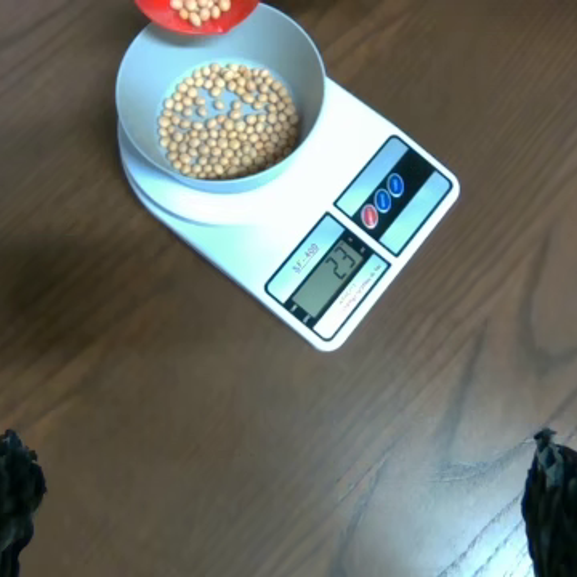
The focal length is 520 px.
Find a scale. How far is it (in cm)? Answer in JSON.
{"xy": [311, 238], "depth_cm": 34.2}
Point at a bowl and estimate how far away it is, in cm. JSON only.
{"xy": [266, 42], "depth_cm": 32.8}
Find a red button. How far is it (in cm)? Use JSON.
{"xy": [369, 213], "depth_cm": 34.9}
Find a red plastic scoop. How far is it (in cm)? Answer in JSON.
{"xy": [188, 29], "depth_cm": 27.4}
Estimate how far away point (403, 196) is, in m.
0.353
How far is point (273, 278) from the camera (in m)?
0.335
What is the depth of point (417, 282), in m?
0.358
